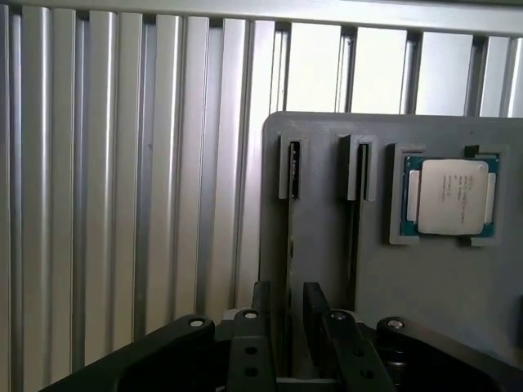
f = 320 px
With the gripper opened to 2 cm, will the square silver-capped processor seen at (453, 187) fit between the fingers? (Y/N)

N

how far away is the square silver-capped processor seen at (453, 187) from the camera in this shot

7.0 in

